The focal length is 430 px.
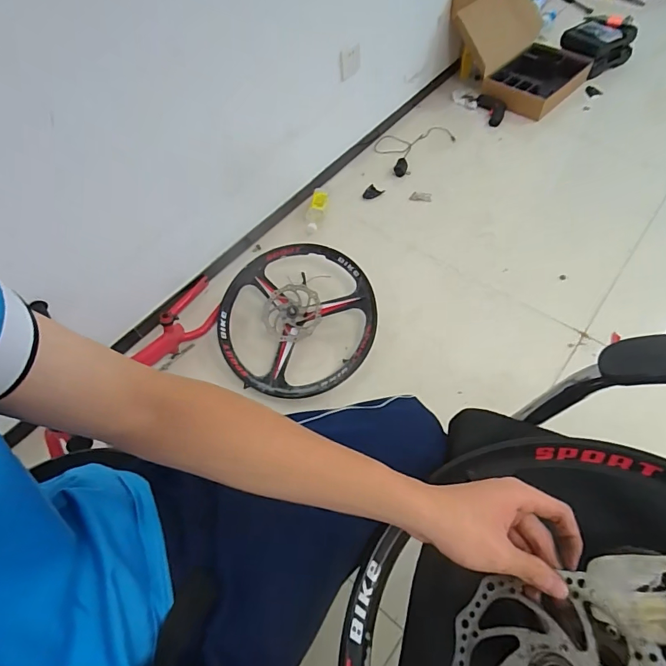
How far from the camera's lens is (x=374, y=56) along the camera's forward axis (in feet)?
4.085

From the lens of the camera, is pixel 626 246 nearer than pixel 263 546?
No

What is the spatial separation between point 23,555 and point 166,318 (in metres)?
0.816

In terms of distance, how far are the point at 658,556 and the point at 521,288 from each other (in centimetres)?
91.7

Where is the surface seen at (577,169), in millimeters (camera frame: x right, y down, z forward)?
(837, -562, 1476)

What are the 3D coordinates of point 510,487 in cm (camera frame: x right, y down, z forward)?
(15.0, 13.0, 37.4)

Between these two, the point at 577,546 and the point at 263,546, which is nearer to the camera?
the point at 577,546

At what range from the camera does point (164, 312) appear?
1065 mm

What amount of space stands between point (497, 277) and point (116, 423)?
1.138 metres

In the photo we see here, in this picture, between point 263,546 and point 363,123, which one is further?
point 363,123

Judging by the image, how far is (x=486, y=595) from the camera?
1.259 ft

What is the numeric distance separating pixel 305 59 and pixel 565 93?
1.065 meters

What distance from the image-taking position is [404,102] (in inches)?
67.03

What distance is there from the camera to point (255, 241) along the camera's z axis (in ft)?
4.474

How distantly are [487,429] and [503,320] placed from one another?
669 mm

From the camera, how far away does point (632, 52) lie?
185.2 centimetres

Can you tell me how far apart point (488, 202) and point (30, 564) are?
1465 mm

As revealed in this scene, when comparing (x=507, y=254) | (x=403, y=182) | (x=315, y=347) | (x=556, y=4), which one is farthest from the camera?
(x=556, y=4)

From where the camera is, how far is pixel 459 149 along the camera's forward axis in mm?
1574

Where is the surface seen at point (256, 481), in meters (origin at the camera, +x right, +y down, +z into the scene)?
(-0.063, 0.121, 0.361)

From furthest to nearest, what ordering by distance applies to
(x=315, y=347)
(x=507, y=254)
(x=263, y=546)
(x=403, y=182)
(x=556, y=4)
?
(x=556, y=4) → (x=403, y=182) → (x=507, y=254) → (x=315, y=347) → (x=263, y=546)

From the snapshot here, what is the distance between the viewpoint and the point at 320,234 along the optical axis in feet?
4.540

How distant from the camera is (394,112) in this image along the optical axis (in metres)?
1.668
